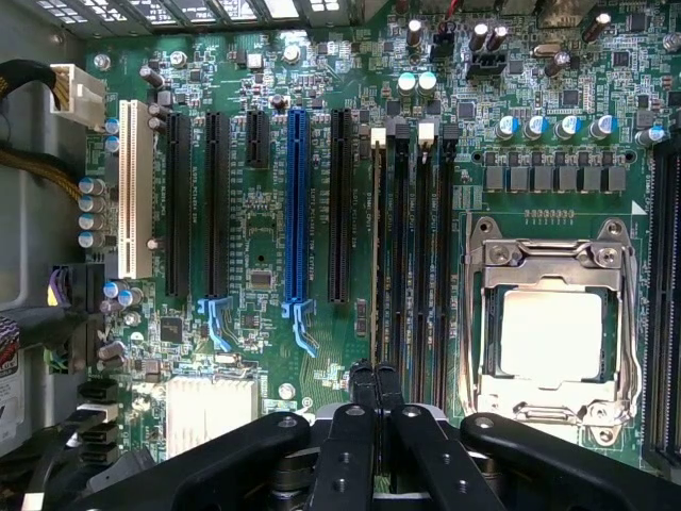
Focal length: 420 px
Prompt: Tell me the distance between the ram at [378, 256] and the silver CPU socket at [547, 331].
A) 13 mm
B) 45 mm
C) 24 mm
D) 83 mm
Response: D

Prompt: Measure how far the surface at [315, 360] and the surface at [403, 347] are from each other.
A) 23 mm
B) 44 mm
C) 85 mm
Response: B

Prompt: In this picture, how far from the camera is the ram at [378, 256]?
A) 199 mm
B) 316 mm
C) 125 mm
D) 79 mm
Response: A

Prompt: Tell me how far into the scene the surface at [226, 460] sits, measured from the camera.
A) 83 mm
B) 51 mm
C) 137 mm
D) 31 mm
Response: A

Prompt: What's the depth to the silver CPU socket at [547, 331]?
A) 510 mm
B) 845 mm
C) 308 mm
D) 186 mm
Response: D

